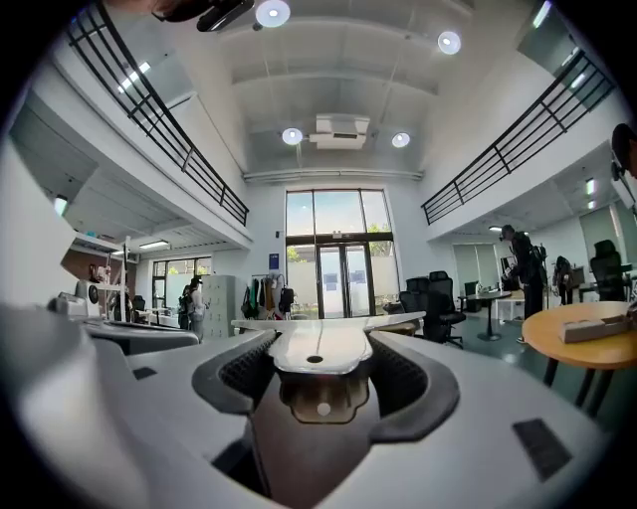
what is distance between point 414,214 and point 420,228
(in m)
0.54 meters.
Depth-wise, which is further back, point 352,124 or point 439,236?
Point 439,236.
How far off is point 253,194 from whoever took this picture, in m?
4.71 meters.
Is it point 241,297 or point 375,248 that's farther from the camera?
Point 375,248.
